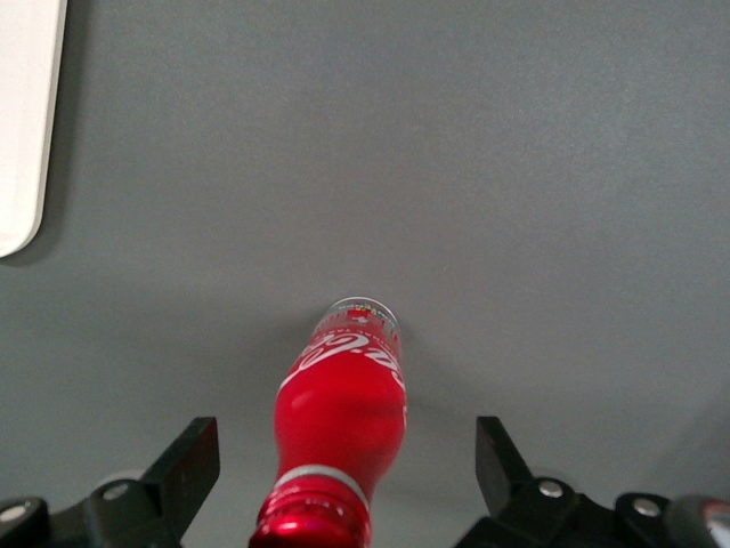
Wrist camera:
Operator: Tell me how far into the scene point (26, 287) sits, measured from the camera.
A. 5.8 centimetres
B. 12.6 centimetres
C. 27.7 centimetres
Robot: C. 27.7 centimetres
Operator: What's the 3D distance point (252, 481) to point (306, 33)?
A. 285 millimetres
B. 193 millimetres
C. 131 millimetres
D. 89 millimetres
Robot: A. 285 millimetres
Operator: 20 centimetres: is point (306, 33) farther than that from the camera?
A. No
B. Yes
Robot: B. Yes
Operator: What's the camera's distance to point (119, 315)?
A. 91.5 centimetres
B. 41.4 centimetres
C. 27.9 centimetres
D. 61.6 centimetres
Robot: C. 27.9 centimetres
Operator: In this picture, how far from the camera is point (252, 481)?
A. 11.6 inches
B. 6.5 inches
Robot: A. 11.6 inches
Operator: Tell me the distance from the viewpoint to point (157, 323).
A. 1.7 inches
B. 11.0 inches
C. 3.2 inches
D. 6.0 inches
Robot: B. 11.0 inches
